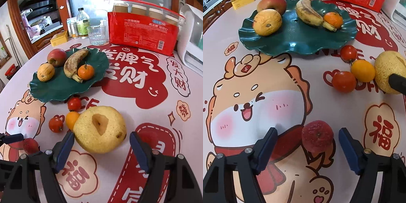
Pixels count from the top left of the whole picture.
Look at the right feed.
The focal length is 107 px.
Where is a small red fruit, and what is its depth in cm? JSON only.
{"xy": [317, 136], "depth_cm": 9.6}
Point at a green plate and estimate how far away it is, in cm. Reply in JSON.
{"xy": [300, 41], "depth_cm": 15.8}
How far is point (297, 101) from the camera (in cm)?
13.4
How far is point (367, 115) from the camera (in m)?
0.13
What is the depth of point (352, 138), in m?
0.09
